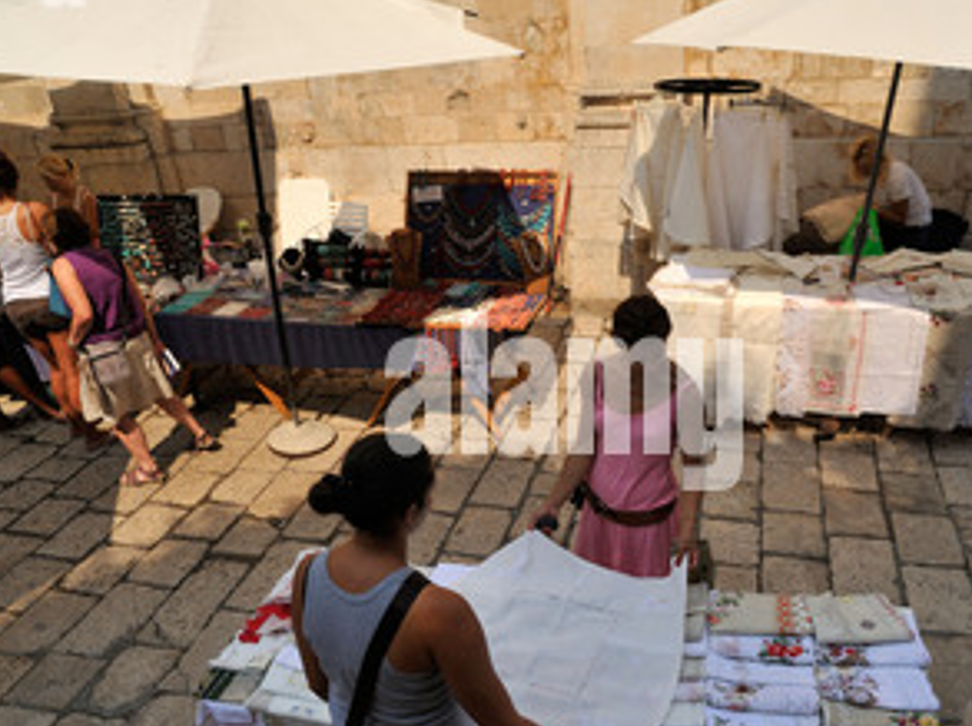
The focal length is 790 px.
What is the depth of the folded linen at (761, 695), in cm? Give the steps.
Edge pixels: (704, 693), (819, 703)
True size ≈ 37.5 cm
Apparent size = √((819 - 704)² + (703 - 693)²) = 115 px
Depth = focal length · true size / apparent size = 790 · 37.5 / 115 = 257.6 cm
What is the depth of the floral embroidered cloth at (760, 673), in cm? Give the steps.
Edge pixels: (704, 667), (816, 679)
True size ≈ 38.0 cm
Apparent size = √((816 - 704)² + (679 - 667)²) = 113 px
Depth = focal length · true size / apparent size = 790 · 38.0 / 113 = 265.7 cm
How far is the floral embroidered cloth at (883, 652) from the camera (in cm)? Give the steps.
Edge pixels: (816, 658), (930, 658)
True size ≈ 38.9 cm
Apparent size = 930 - 816 = 114 px
Depth = focal length · true size / apparent size = 790 · 38.9 / 114 = 269.6 cm
